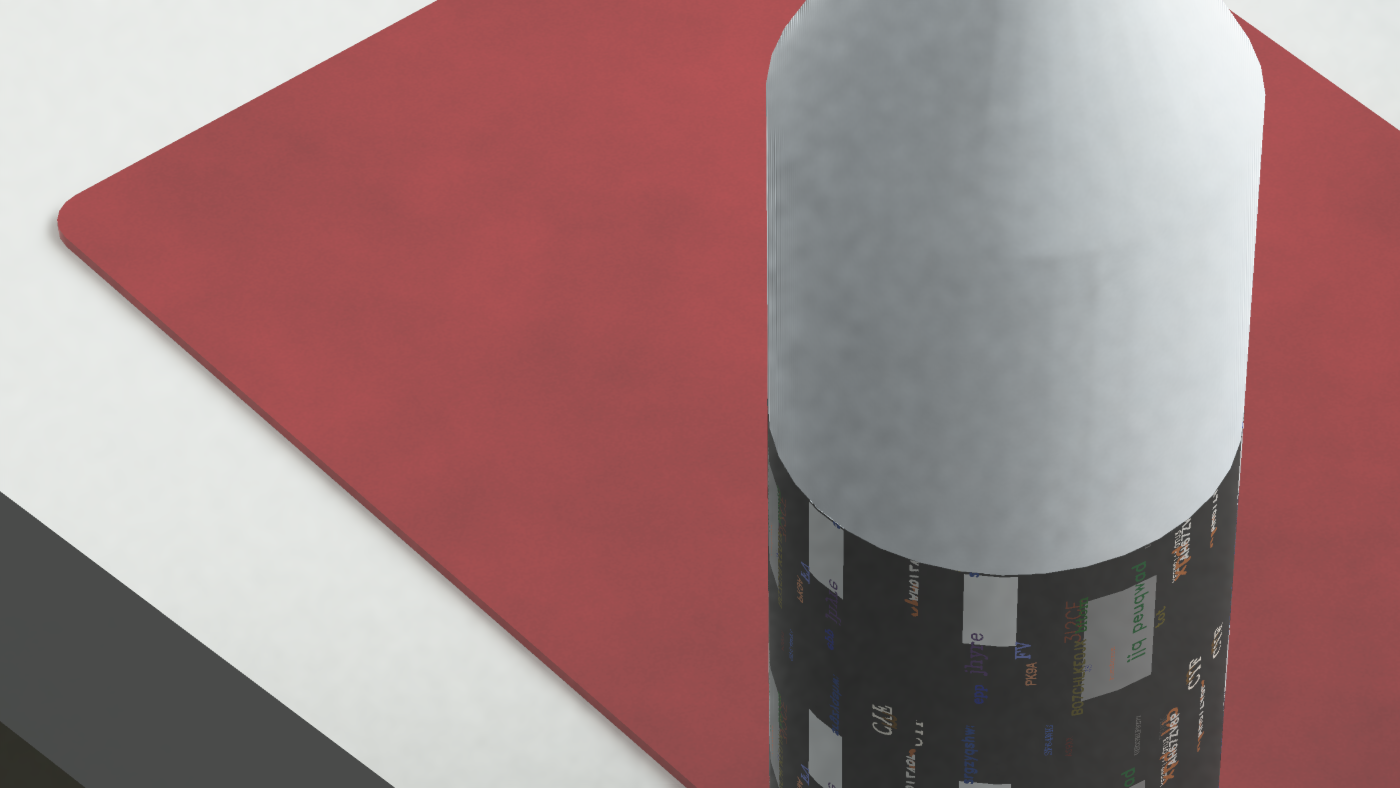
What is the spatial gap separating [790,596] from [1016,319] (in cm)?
10.5

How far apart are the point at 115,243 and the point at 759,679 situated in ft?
0.658

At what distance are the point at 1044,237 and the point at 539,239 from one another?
0.363 m

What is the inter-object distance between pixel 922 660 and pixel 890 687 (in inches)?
0.47

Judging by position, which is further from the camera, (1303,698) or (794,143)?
(1303,698)

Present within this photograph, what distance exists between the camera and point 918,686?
45.42 inches

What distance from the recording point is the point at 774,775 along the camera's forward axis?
1.218m

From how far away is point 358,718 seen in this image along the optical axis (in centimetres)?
132.2

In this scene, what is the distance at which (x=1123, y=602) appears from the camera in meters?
1.141

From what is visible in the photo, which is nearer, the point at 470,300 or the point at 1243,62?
the point at 1243,62

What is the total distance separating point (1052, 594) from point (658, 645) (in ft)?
0.697

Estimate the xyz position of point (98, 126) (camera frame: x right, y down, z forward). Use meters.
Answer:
(-0.140, -0.062, 1.459)

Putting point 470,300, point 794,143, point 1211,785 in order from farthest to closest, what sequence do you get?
point 470,300, point 1211,785, point 794,143

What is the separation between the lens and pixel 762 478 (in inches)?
53.86

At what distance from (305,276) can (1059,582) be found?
0.330 m

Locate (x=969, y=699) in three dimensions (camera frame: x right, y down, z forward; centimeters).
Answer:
(4.9, 5.6, 115.2)

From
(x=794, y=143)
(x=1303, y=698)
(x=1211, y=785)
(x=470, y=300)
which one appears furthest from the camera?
(x=470, y=300)

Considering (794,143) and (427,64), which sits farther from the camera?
(427,64)

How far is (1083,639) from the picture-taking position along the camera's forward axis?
3.750ft

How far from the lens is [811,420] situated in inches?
44.44

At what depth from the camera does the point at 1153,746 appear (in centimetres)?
117.5

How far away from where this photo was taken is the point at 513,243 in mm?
1424

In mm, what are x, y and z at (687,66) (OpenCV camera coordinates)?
(-3, -77, 1467)
